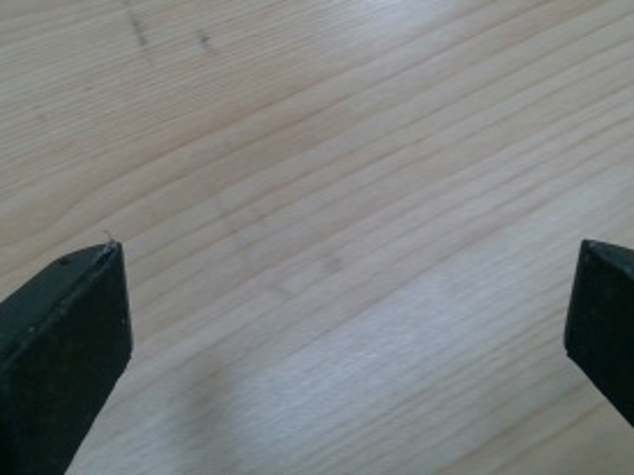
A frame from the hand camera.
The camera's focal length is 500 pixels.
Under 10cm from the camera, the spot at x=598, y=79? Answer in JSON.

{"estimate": false}

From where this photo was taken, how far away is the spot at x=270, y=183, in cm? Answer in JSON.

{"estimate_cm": 15.1}

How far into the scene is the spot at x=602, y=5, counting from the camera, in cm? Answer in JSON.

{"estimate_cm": 18.1}

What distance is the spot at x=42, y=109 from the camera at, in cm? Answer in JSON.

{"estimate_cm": 16.9}

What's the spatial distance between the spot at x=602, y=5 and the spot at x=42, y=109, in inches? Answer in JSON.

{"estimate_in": 7.9}

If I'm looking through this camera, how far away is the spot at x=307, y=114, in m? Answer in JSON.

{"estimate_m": 0.163}

